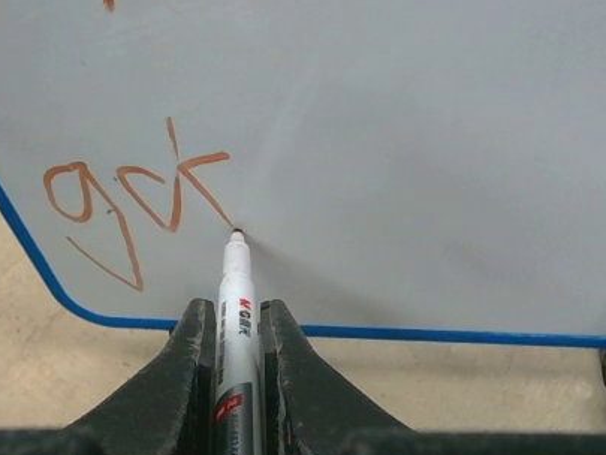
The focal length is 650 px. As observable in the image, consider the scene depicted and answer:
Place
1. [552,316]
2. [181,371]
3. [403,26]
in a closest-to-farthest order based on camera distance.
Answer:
[181,371]
[403,26]
[552,316]

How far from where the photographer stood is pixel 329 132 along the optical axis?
0.181m

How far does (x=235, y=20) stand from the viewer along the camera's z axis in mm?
162

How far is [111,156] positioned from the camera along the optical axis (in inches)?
7.79

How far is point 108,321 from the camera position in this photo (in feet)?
0.841

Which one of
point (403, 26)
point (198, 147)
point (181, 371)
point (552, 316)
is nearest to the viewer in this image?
point (181, 371)

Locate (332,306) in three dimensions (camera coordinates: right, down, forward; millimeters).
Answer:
(10, 28, 229)

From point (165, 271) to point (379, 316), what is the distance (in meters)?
0.077

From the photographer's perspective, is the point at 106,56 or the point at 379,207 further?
the point at 379,207

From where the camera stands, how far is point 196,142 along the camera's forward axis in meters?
0.190

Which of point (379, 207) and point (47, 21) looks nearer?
point (47, 21)

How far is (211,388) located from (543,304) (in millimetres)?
133

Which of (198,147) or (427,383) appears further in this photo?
(427,383)

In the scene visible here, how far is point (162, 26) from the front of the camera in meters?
0.166

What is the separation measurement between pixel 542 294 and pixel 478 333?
0.087 feet

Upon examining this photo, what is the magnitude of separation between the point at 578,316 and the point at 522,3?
107mm

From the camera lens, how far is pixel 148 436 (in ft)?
0.276

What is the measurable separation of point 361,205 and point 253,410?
9.5cm

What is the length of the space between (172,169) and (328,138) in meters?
0.050

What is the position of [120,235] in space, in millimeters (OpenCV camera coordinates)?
(-64, 3, 222)

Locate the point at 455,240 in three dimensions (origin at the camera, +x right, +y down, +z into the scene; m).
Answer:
(0.045, 0.004, 0.200)

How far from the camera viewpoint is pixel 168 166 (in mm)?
198

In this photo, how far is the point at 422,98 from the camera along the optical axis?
0.170m
